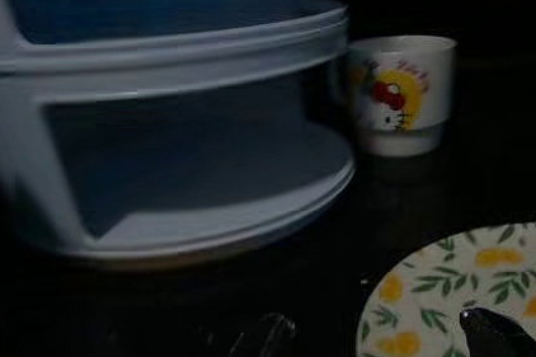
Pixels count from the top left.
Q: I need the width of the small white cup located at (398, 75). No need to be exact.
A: about 79 mm
